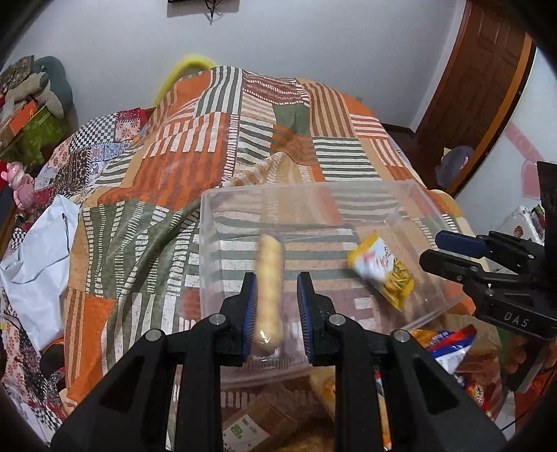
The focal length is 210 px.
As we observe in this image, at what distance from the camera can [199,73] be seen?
509 mm

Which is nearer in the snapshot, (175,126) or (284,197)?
(284,197)

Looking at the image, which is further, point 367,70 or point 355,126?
point 367,70

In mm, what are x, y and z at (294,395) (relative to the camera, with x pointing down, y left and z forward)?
(141, -13, 135)

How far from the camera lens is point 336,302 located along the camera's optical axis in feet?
0.659

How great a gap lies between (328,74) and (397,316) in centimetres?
160.0

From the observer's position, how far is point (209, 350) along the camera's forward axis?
0.060m

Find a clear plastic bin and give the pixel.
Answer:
(209, 223)

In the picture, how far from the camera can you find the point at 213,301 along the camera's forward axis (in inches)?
5.73

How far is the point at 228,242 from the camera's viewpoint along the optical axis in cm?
23.5

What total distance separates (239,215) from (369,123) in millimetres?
505

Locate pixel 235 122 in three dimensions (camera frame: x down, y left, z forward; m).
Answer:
(-0.205, 0.088, 0.390)

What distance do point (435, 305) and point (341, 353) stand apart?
9.01 inches

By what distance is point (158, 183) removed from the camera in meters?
0.303

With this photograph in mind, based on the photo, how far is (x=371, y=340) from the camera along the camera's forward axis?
0.068m

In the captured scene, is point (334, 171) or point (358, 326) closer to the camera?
point (358, 326)

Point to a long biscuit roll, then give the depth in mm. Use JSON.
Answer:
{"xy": [269, 278], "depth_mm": 165}

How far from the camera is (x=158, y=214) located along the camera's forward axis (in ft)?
0.700

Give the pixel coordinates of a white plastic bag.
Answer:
[31, 264]

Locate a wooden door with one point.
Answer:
(477, 87)

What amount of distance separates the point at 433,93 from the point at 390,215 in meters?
2.152
